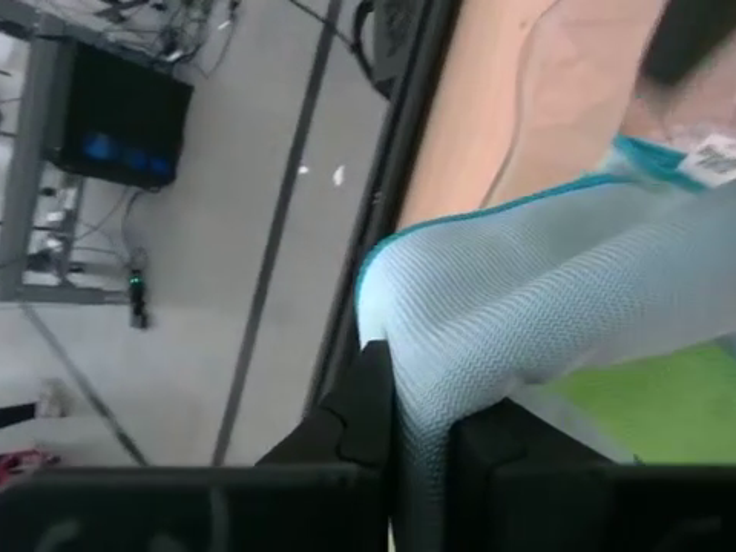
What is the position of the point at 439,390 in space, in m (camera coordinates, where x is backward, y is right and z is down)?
(-0.073, 0.010, 0.017)

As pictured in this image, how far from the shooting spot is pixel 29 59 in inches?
73.04

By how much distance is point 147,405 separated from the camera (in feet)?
7.31

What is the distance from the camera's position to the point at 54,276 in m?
2.37

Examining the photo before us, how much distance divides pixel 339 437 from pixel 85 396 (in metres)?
3.09

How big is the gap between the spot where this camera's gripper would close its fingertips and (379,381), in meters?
0.03

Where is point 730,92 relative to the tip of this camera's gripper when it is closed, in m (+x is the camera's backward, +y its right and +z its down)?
(-0.102, 0.145, -0.097)

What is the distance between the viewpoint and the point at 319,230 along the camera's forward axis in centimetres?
163.0

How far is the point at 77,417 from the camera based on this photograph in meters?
2.71

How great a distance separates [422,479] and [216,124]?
220.0 centimetres

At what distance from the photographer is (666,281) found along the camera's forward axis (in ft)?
0.27

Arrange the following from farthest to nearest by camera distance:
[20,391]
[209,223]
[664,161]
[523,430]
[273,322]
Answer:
[20,391]
[209,223]
[273,322]
[664,161]
[523,430]

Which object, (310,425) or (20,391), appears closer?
(310,425)

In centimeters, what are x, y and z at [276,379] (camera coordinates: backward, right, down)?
(-170.1, -31.6, 35.7)

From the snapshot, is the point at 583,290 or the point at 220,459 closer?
the point at 583,290

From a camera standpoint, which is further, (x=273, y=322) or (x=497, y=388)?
(x=273, y=322)

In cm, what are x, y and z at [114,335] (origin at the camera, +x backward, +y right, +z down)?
(-250.4, -130.5, 30.3)

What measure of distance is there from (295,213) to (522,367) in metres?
1.68

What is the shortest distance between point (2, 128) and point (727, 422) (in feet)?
10.51

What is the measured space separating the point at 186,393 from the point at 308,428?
2164mm

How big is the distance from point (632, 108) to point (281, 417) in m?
1.60

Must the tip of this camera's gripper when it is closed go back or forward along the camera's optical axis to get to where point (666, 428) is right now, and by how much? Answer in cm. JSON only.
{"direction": "forward", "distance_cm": 6.6}

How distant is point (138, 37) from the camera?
95.00 inches

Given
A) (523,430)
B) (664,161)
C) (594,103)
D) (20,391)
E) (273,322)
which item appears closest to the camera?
(523,430)

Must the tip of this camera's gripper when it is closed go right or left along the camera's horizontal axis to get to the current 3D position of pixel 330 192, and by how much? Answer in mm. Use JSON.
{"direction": "left", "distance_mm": 131}

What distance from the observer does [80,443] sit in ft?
8.68

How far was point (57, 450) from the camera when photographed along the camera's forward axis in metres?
2.83
